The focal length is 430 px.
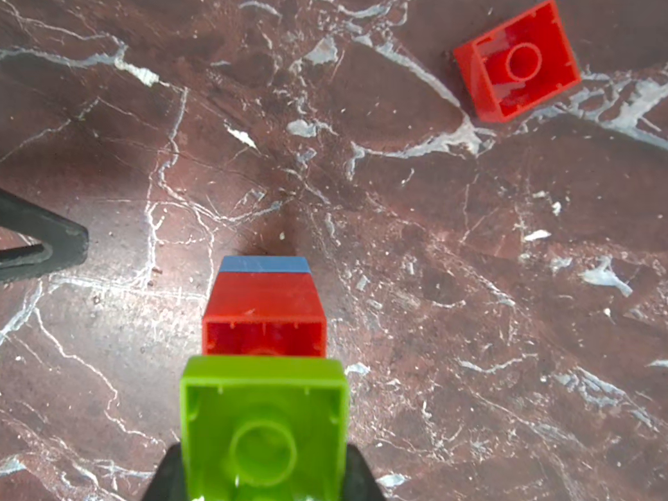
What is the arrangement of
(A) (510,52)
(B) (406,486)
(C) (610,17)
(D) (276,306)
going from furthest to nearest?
(B) (406,486)
(C) (610,17)
(A) (510,52)
(D) (276,306)

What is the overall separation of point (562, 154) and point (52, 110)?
233mm

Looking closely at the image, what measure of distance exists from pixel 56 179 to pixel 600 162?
251 mm

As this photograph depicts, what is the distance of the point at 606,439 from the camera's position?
0.841ft

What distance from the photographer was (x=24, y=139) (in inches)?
7.00

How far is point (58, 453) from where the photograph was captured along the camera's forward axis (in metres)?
0.221

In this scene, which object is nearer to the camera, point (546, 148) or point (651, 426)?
point (546, 148)

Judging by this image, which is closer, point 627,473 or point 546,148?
point 546,148

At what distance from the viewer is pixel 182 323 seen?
211 millimetres

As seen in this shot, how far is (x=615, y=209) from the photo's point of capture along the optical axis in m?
0.223

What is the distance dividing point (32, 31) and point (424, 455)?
0.893 feet

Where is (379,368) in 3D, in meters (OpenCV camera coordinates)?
(0.020, 0.054, 0.230)

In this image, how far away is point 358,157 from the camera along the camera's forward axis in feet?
0.659

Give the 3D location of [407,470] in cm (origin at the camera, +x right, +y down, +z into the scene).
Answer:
(3.6, 10.8, 24.8)

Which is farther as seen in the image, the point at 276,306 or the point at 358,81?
the point at 358,81

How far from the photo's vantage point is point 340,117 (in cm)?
19.5

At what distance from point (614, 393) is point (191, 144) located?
23.9 centimetres

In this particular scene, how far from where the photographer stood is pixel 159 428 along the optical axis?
225 millimetres

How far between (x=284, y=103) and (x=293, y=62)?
0.056 ft

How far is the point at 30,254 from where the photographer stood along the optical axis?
0.473 ft

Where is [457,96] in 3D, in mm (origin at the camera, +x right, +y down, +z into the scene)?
(53, -65, 200)

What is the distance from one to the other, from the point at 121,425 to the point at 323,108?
185mm

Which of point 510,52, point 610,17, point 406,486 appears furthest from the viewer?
point 406,486
